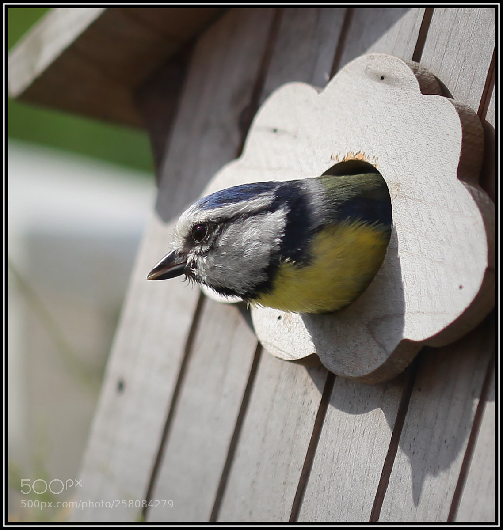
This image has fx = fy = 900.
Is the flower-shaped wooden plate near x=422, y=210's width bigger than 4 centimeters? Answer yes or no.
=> Yes
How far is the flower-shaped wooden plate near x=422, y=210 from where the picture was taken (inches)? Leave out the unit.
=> 6.9
